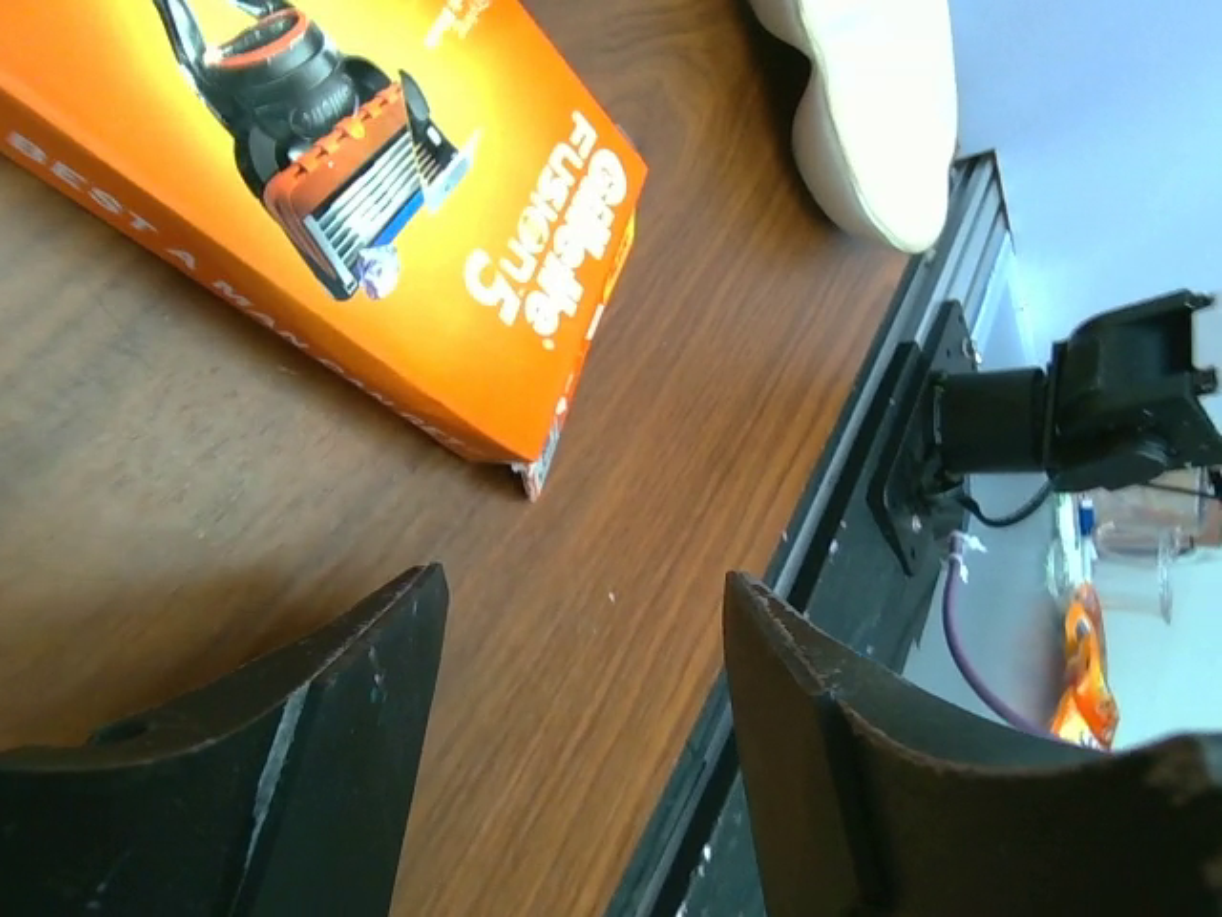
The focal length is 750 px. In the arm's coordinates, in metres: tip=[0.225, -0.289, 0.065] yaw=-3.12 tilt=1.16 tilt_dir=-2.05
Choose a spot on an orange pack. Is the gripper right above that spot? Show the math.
Orange pack: pixel (392, 176)
Where the gripper would land: (420, 575)
Offset right in the image ~ -0.028 m
Offset up in the image ~ 0.085 m
Image right, in the arm's axes = (cos(yaw), sin(yaw)) = (cos(-3.12), sin(-3.12)) = (-1.000, -0.022)
Image up, in the arm's axes = (-sin(yaw), cos(yaw)) = (0.022, -1.000)
Move = offset right * image right + offset up * image up = -0.028 * (-1.000, -0.022) + 0.085 * (0.022, -1.000) = (0.030, -0.084) m
New position = tip + move = (0.225, -0.289) + (0.030, -0.084) = (0.255, -0.373) m
Distance to move = sqrt(0.030**2 + (-0.084)**2) = 0.089 m
Lined up (within 0.02 m)? 0.089 >= 0.02, so no
